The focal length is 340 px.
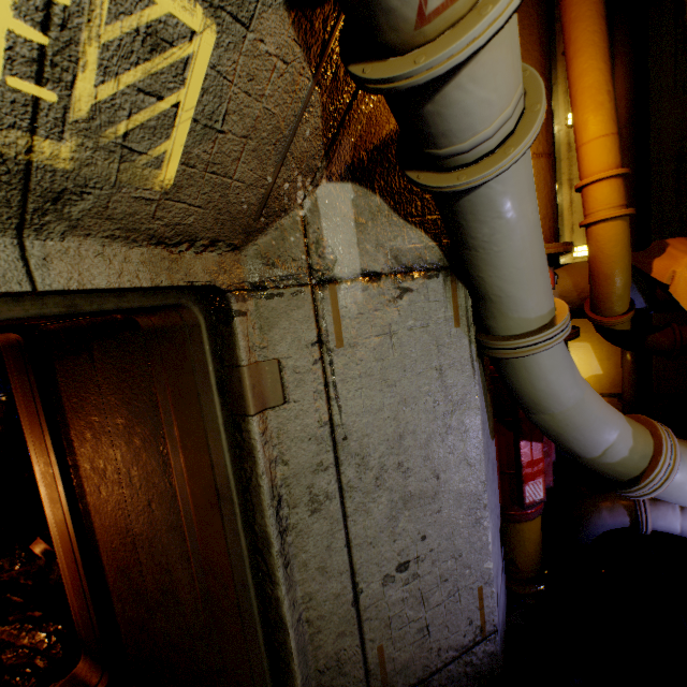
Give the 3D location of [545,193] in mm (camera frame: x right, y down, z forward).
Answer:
(1704, -1261, 2893)

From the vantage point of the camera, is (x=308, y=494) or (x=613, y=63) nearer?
(x=308, y=494)

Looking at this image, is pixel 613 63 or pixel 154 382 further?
pixel 613 63

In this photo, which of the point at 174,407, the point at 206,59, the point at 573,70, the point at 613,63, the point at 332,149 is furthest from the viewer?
the point at 613,63

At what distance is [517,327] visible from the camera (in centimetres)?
164

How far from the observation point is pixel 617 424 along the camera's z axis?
183 cm

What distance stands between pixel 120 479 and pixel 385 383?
1.50 meters

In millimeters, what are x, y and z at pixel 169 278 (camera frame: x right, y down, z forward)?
(-516, -192, 1016)

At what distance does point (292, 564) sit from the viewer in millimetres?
1444

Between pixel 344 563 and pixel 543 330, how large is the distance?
141 centimetres

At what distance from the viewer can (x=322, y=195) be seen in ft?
4.57

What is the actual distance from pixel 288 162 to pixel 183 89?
429 millimetres

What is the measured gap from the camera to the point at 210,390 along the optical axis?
1.29 m

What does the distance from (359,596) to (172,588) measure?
979 millimetres

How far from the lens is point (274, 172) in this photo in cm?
114

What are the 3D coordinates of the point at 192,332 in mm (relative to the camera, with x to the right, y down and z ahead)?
(-561, -42, 1277)

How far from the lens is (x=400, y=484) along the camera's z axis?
5.42 ft

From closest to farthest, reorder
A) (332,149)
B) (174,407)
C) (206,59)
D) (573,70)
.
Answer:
(206,59) < (332,149) < (174,407) < (573,70)

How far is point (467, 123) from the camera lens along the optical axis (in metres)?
0.95

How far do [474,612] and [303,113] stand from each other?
254 centimetres

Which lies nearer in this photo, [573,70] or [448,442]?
[448,442]

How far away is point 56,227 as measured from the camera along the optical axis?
0.76 meters

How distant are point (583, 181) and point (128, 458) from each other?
3323 millimetres
